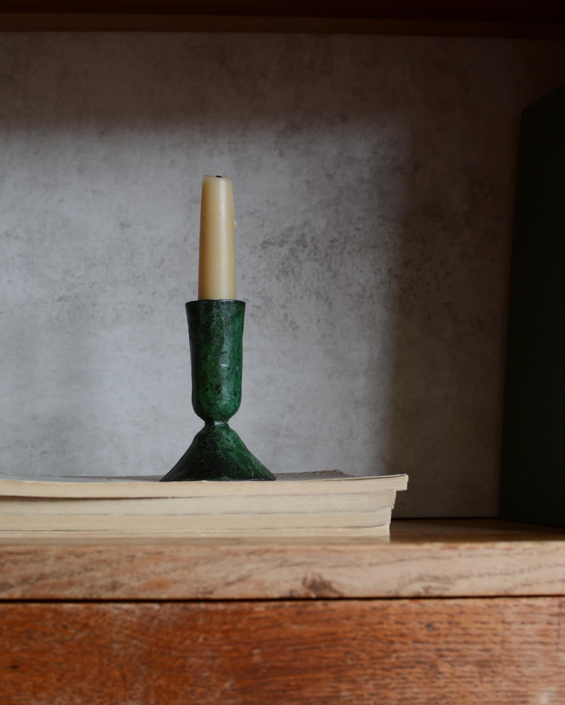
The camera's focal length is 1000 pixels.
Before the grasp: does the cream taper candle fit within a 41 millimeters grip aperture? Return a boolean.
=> True
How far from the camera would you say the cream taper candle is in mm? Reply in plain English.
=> The cream taper candle appears at a camera distance of 616 millimeters.
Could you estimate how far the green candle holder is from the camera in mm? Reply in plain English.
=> Along the camera's viewing axis, the green candle holder is 614 millimeters out.
